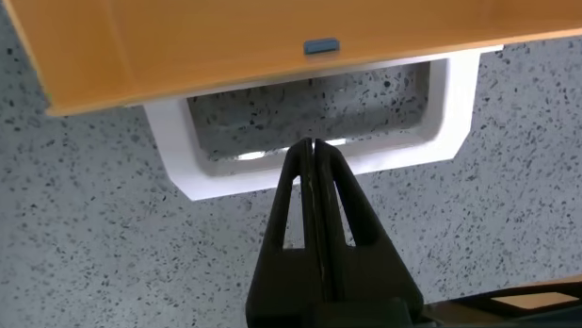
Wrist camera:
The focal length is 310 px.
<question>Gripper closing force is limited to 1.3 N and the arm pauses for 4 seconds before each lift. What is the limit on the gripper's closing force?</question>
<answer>1.3 N</answer>
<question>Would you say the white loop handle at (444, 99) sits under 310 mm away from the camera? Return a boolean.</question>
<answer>true</answer>
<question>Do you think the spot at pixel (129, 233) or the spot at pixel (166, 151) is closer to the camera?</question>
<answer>spot at pixel (166, 151)</answer>
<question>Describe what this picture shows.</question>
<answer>A black gripper points toward a white handle-shaped loop at the edge of an orange panel, above a speckled grey surface.</answer>
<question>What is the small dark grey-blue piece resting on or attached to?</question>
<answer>The orange panel</answer>
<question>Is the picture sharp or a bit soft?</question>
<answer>A bit soft</answer>
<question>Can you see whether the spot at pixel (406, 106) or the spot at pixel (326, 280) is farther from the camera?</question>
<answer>spot at pixel (406, 106)</answer>
